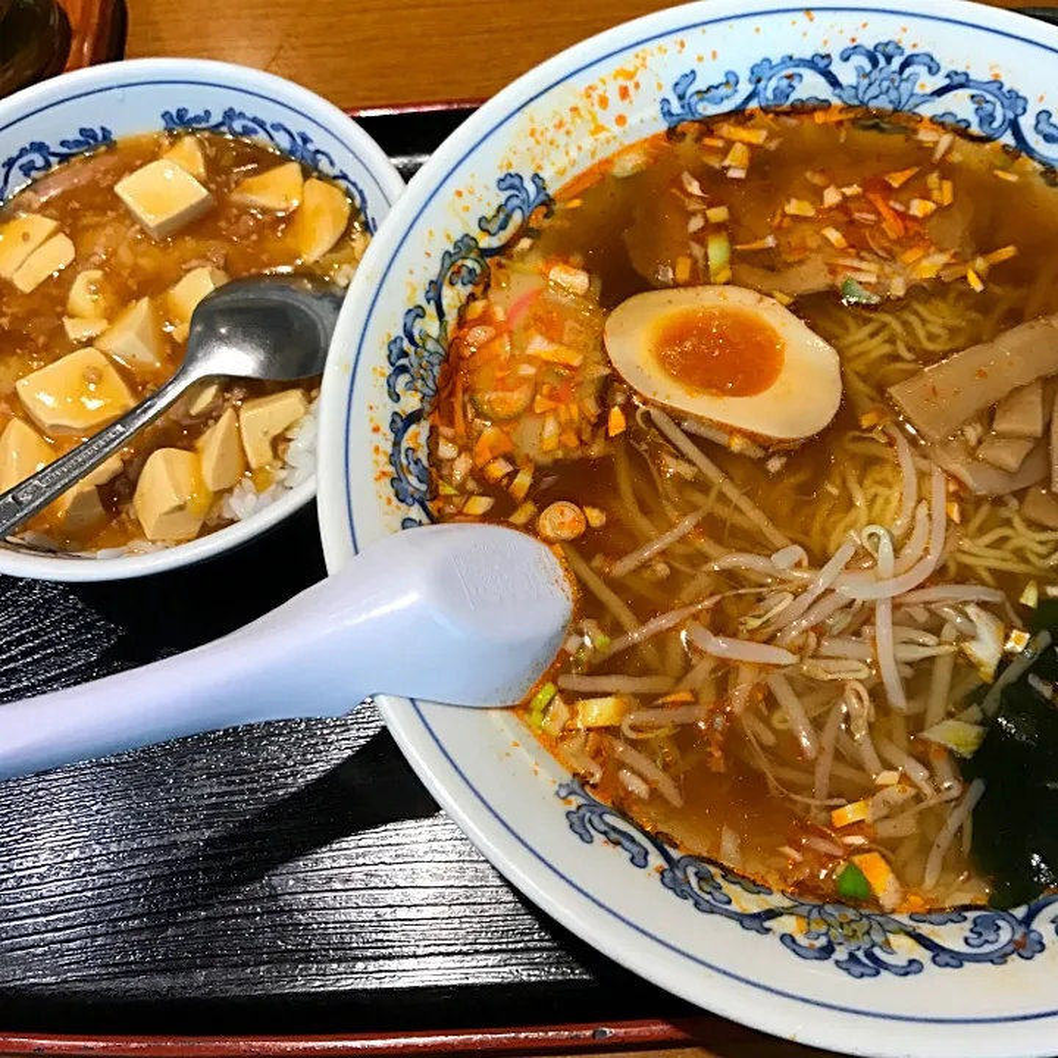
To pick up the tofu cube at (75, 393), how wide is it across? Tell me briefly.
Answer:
roughly 1.9 cm
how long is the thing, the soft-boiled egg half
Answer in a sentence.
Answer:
My estimate is 5.8 cm.
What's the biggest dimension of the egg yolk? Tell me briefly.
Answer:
3.1 cm.
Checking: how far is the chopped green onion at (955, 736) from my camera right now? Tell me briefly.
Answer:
Roughly 30.4 cm from the viewpoint.
